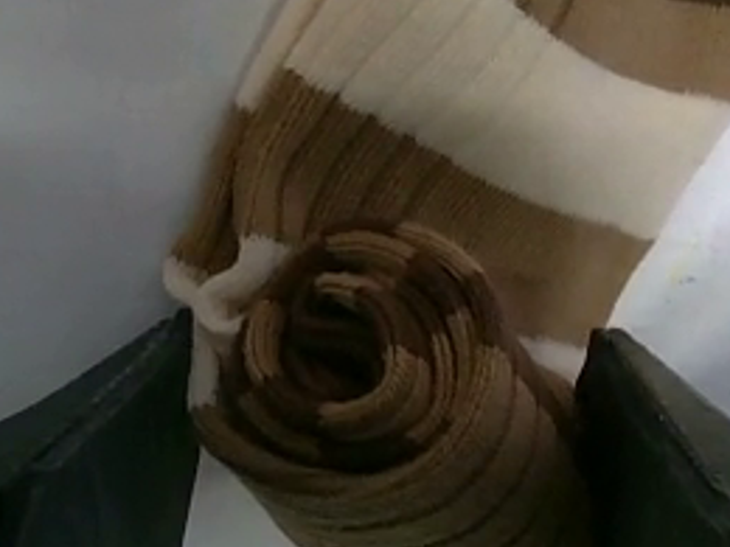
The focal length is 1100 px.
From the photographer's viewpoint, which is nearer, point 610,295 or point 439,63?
point 439,63

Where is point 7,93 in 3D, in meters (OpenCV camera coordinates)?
(-0.042, -0.021, 0.131)

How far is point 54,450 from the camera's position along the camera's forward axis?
0.328 ft

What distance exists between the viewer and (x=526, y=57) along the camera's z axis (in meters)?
0.150

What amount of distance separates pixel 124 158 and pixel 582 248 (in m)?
0.072

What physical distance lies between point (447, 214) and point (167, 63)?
0.144 feet

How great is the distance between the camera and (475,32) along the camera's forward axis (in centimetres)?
14.6

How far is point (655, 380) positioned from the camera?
120 mm

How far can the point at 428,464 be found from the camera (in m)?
0.132

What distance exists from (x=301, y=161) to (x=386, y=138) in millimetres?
12

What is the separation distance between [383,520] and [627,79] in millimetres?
73

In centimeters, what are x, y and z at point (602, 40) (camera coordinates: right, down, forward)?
(3.4, -3.3, 15.4)

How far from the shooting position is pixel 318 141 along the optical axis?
144 mm

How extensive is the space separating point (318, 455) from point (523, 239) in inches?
1.92

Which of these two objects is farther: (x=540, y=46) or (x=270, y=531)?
(x=270, y=531)

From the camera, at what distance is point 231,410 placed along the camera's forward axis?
0.138m

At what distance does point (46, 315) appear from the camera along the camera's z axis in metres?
0.144

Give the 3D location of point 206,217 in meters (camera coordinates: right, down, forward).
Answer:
(-0.021, -0.008, 0.148)

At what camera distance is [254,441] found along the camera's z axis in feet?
0.451
